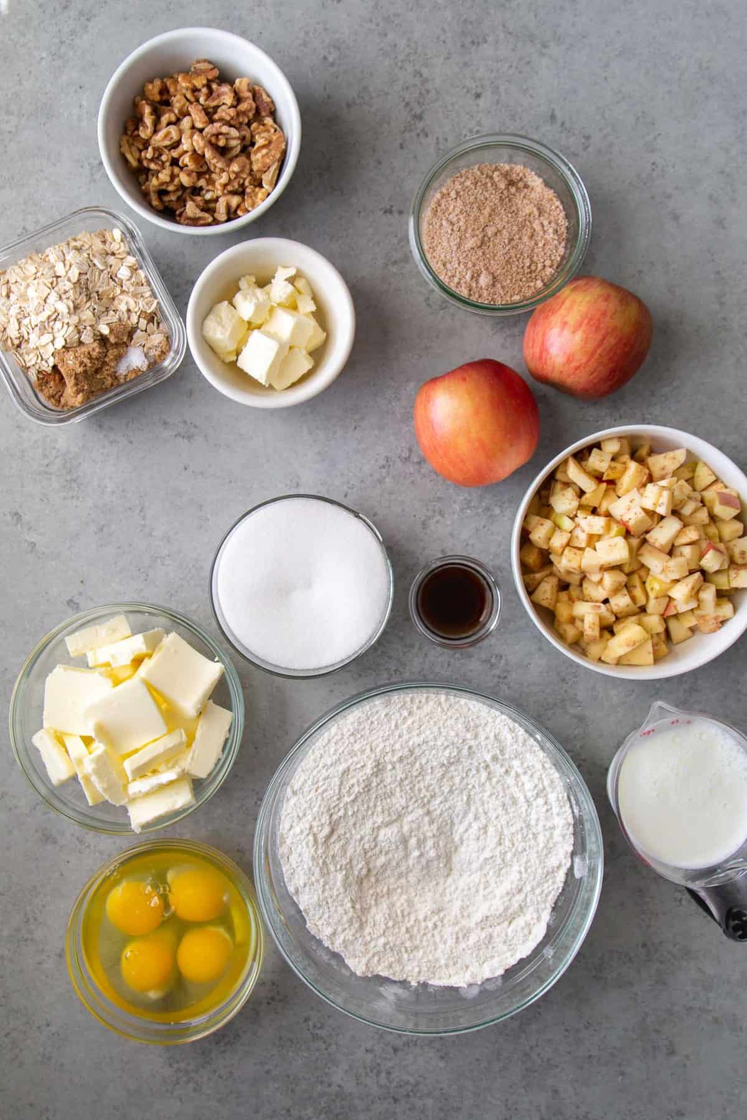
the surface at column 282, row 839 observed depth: 0.555 meters
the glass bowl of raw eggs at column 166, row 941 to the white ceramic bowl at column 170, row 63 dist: 0.567 meters
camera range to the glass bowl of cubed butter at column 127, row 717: 0.547 meters
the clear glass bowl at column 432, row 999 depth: 0.568 meters
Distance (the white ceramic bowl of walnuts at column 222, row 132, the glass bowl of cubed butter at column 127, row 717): 0.368 meters
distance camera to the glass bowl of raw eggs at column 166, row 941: 0.581 meters
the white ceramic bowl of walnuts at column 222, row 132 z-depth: 0.558 meters
